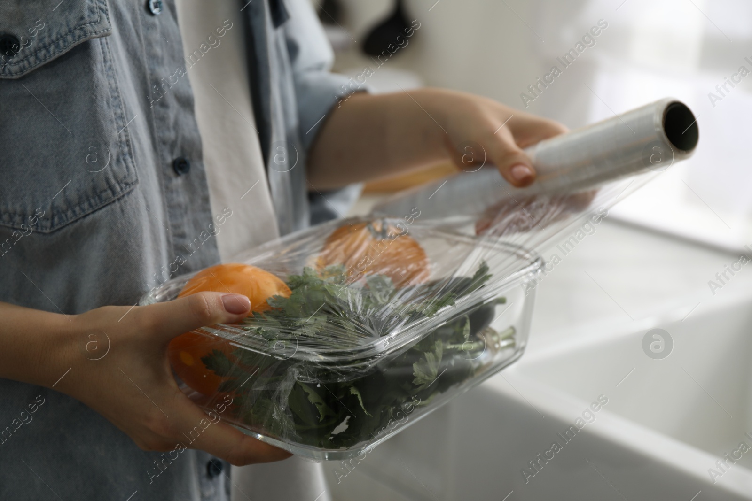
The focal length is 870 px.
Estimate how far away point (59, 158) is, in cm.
53.3
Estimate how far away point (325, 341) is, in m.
0.454
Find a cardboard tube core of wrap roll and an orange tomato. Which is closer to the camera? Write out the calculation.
Cardboard tube core of wrap roll: at (567, 163), depth: about 58.9 cm
Orange tomato: at (204, 344), depth: about 48.3 cm
Depths: 48.3 < 58.9
Closer: orange tomato
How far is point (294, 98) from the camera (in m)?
0.760
